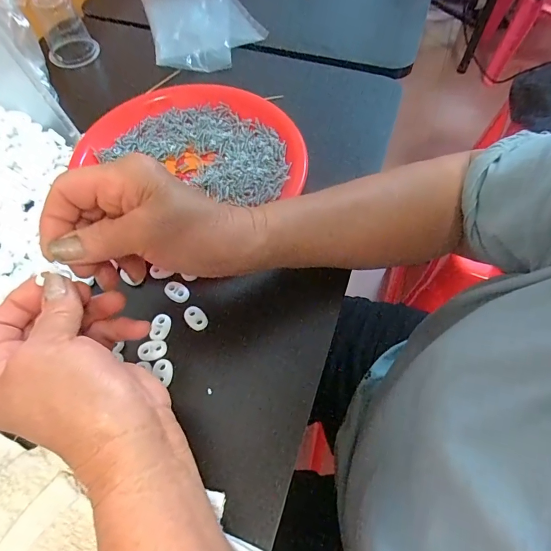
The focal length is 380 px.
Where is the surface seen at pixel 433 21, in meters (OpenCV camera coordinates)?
(0.746, -1.201, 1.782)

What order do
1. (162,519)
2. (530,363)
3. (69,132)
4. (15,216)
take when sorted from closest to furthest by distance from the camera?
(162,519) → (530,363) → (15,216) → (69,132)

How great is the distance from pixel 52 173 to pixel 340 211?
292 mm

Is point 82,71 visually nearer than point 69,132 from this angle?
No

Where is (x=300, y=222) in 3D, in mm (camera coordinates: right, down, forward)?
(18, -38, 268)

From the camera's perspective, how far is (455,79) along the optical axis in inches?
79.41

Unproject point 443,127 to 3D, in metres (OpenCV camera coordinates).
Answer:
(0.666, -0.585, 1.492)

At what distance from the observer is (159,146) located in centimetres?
40.4

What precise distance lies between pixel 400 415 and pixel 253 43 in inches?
19.13

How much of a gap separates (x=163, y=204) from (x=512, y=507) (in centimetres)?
23.7

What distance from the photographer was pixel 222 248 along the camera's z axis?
23.2 centimetres

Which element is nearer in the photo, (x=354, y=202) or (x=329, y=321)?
(x=354, y=202)

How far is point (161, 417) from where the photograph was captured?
19.7cm

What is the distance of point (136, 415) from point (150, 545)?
5.5 cm

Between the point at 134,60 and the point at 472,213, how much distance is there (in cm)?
49.8

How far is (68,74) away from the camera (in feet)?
1.646

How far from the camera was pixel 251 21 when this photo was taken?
52.3 cm

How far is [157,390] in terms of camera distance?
209 mm

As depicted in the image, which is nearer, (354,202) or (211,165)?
(354,202)

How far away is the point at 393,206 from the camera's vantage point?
29.5 cm

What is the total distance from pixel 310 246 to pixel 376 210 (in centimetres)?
6.2

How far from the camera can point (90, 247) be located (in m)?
0.229

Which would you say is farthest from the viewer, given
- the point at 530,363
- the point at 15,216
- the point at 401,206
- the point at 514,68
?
the point at 514,68
